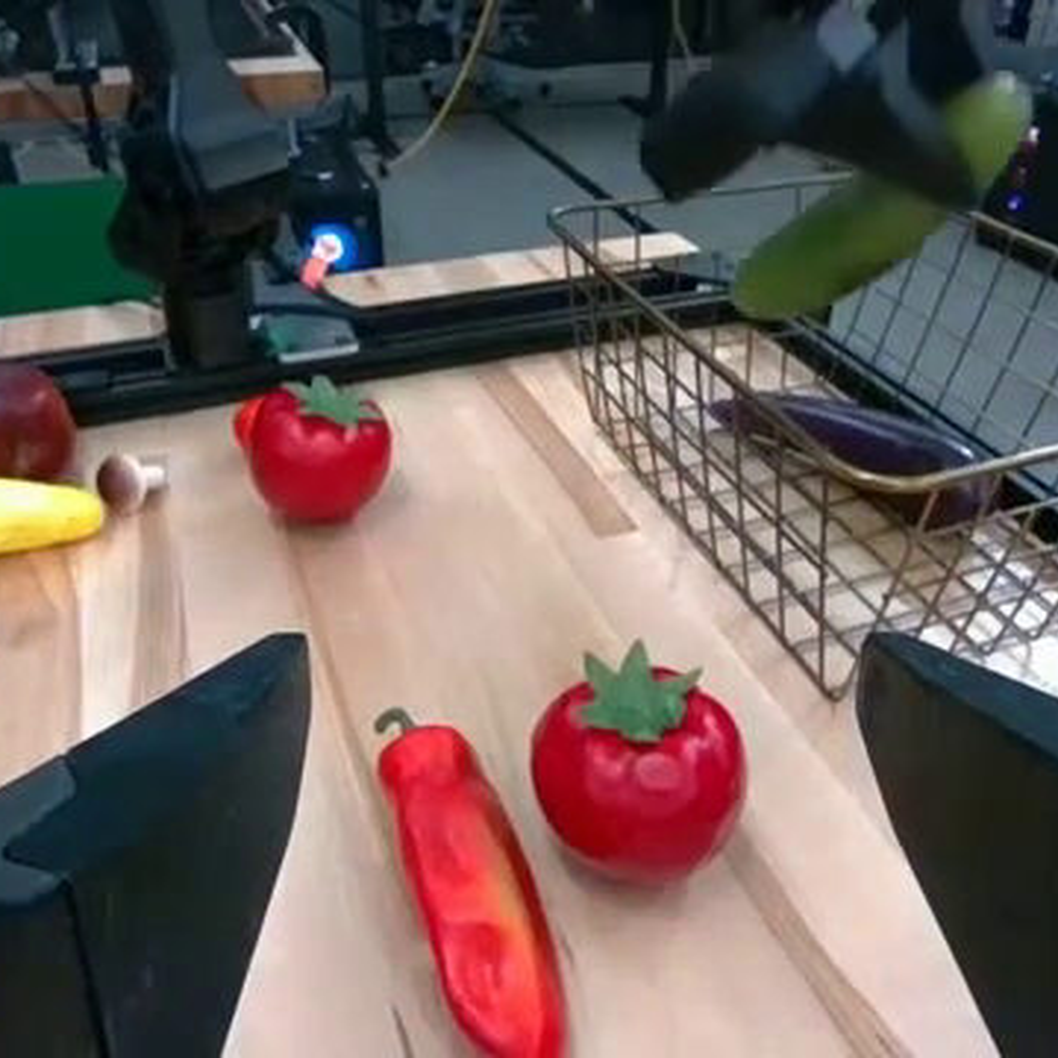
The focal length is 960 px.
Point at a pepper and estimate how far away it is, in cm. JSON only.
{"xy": [459, 853], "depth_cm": 28.8}
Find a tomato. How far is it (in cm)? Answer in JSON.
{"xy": [636, 750], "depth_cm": 28.7}
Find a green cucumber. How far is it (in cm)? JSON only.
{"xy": [871, 221], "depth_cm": 36.2}
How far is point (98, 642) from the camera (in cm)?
41.4
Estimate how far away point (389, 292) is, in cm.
72.1
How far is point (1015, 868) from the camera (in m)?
0.08
